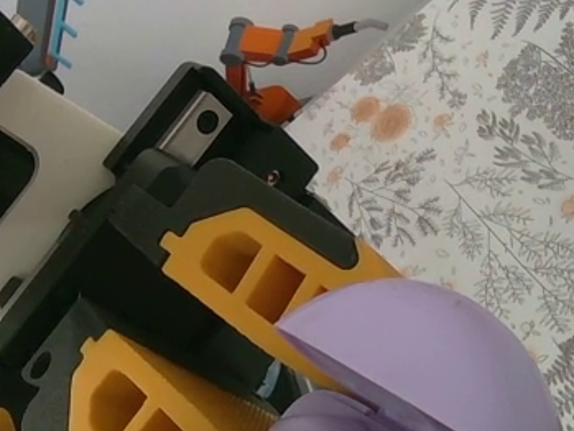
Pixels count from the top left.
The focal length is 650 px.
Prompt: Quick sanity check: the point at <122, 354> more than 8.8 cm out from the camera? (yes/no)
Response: yes

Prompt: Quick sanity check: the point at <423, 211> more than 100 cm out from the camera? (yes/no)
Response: no

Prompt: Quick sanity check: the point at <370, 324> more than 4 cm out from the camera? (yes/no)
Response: yes

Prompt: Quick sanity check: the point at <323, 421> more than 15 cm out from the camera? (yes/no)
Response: no

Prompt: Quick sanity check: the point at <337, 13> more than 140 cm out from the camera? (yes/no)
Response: no

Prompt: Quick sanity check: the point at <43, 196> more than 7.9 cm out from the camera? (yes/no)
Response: yes

